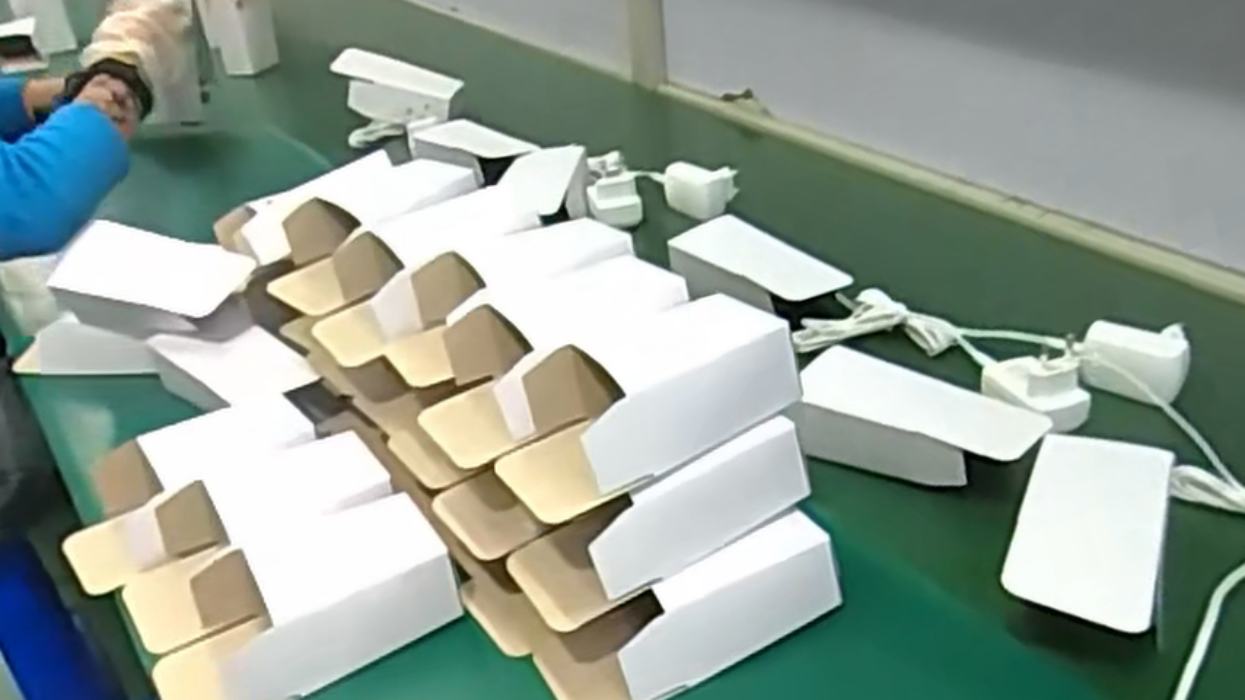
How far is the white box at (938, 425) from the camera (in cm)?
66.2
